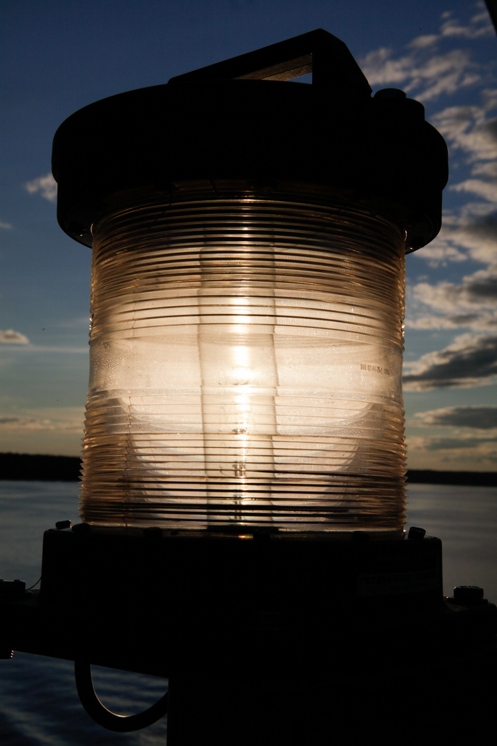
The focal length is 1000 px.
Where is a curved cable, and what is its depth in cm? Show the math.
Pixel: (108, 714)
Edges: (76, 684), (150, 724)
Apparent size = sqrt((150 - 76)^2 + (724 - 684)^2) = 84 px
True size ≈ 4.9 cm
Distance = focal length * true size / apparent size = 1000 * 4.9 / 84 = 58.3 cm
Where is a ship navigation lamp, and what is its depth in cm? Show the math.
Pixel: (250, 292)
Edges: (235, 528), (265, 50)
Apparent size = sqrt((265 - 235)^2 + (528 - 50)^2) = 479 px
True size ≈ 24.5 cm
Distance = focal length * true size / apparent size = 1000 * 24.5 / 479 = 51.1 cm
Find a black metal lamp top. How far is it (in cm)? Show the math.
Pixel: (255, 139)
Edges: (55, 142), (440, 137)
Apparent size = sqrt((440 - 55)^2 + (142 - 137)^2) = 385 px
True size ≈ 19.4 cm
Distance = focal length * true size / apparent size = 1000 * 19.4 / 385 = 50.4 cm
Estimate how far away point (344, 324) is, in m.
0.522
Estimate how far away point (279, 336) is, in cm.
51.2
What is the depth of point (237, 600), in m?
0.465
